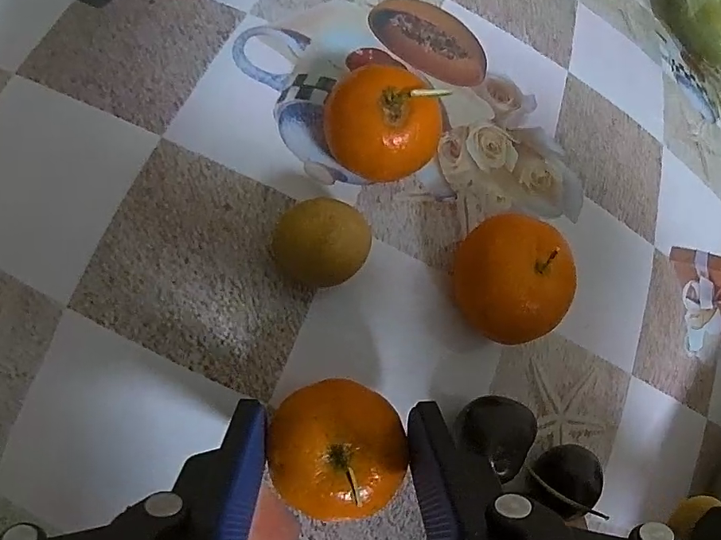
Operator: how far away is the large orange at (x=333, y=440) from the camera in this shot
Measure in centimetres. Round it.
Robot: 11 centimetres
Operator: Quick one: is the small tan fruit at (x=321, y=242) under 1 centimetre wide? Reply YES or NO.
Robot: NO
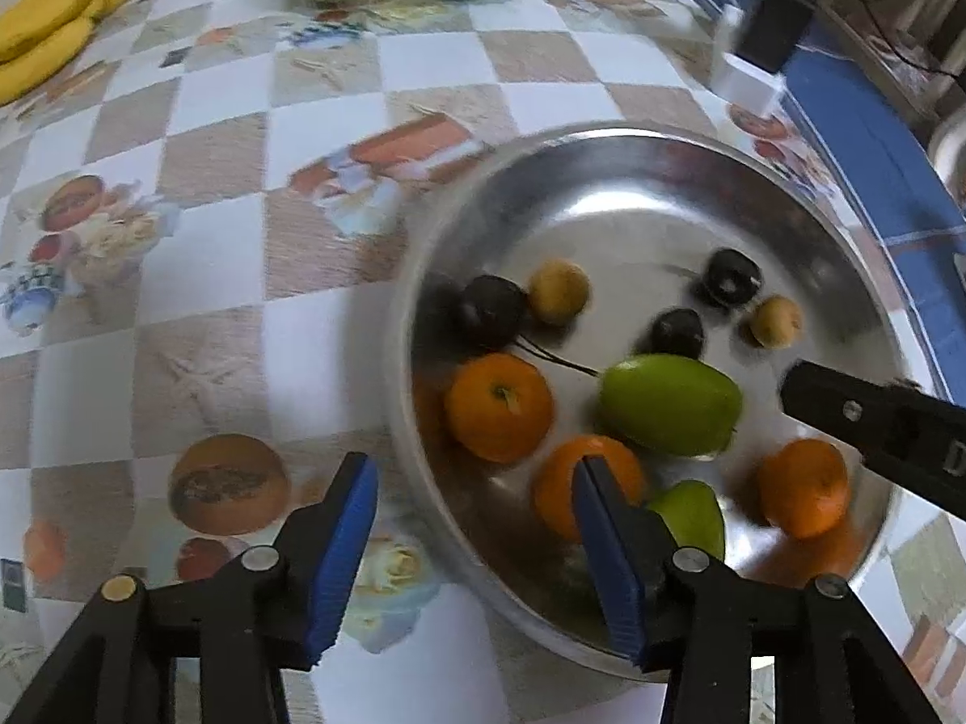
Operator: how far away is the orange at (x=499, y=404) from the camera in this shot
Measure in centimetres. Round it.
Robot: 16 centimetres
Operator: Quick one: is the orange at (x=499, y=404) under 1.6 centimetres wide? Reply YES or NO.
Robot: NO
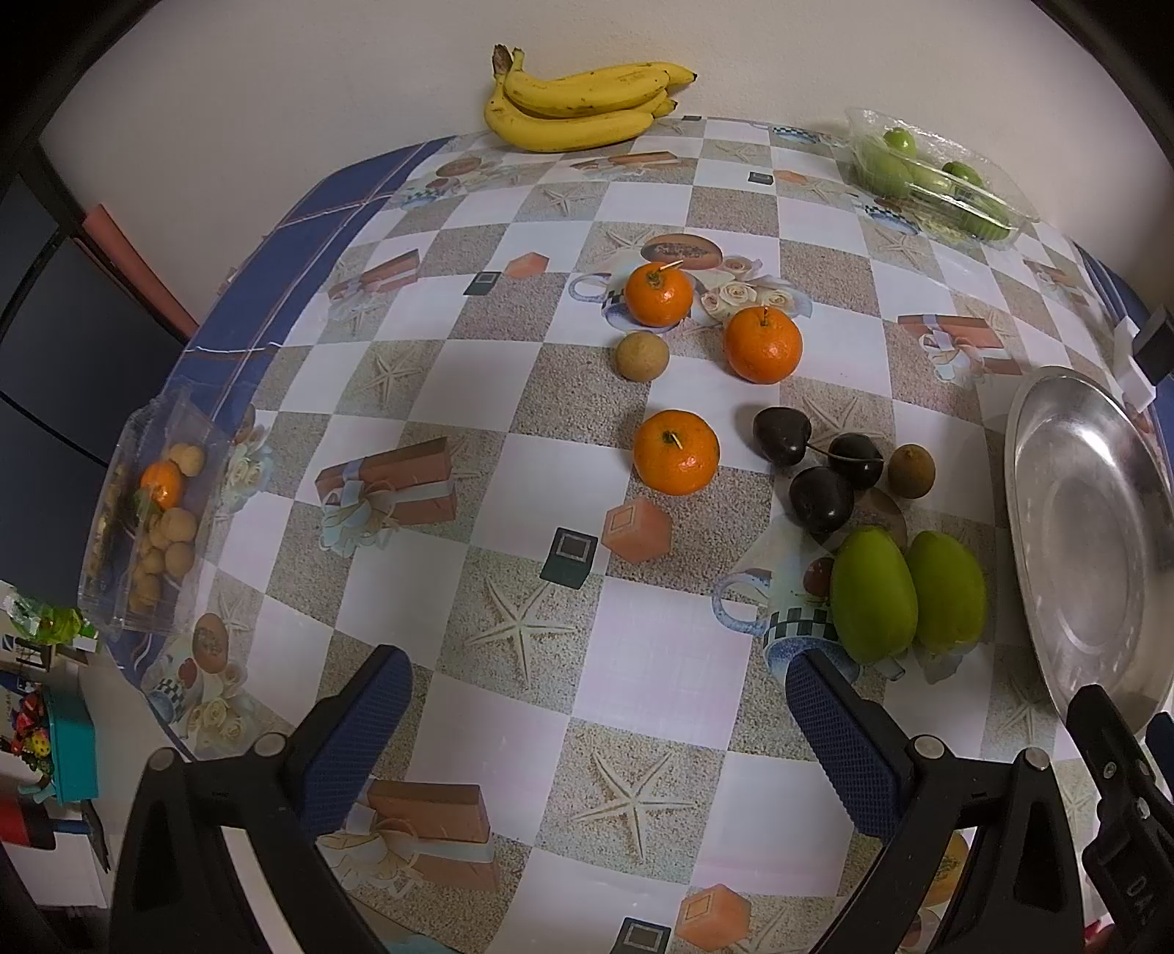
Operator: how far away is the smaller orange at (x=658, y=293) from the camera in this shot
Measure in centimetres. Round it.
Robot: 21 centimetres
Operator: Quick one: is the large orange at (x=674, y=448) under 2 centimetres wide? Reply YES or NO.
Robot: NO
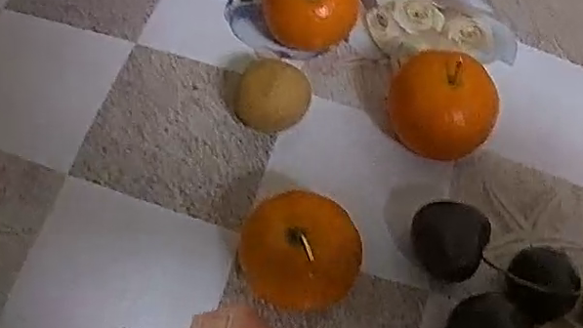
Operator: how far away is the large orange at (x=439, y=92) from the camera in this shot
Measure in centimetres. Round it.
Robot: 20 centimetres
